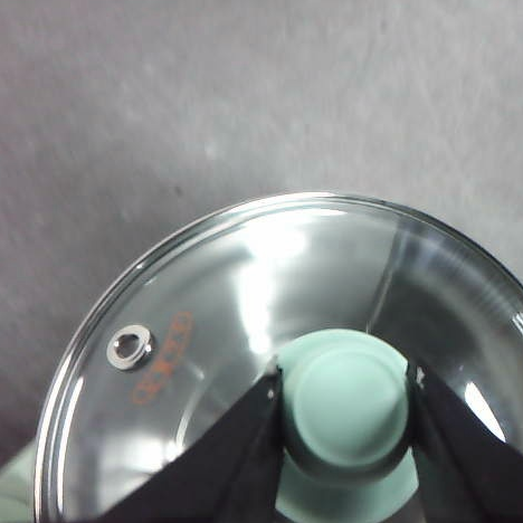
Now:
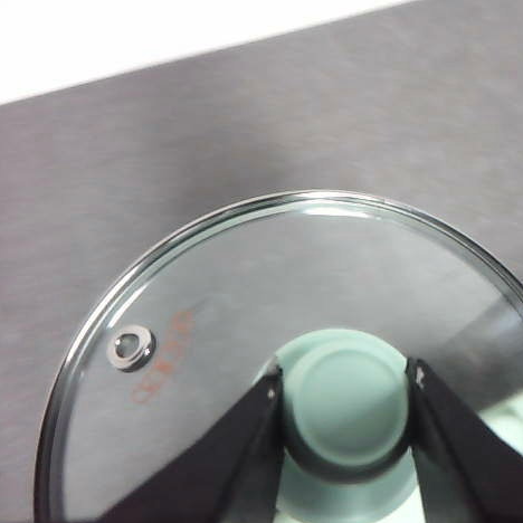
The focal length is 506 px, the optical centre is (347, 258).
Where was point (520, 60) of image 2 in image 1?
[68, 6]
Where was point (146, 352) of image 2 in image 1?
moved
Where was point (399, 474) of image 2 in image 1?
moved
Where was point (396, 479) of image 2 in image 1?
moved
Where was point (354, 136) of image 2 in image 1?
out of view
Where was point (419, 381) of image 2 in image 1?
on the gripper
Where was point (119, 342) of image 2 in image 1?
moved
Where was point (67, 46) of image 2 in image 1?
out of view
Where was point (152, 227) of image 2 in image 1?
out of view
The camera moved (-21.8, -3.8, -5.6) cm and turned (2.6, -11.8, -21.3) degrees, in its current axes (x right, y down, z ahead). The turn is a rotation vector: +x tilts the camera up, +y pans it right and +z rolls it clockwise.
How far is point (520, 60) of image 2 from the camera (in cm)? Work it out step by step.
Match in image 1: (68, 6)
Lens distortion: small
Without the rotation = (68, 6) rotated by (-2.6, 11.8, 21.3) degrees = (287, -9)
Shift in x = 287 - 520 = -233 px
Pixels from centre = 287 - 347 = -60 px
Depth = (focal length × move right - pixels from centre × move ahead) / shift = (506 × (-21.8) - (-60) × (-5.6)) / (-233) = (-11030.8 - 336) / (-233) = -11366.8 / (-233) = 48.8 cm
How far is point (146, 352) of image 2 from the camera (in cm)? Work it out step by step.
Match in image 1: it moved, so can't triangulate
Depth ≈ 15.8 cm
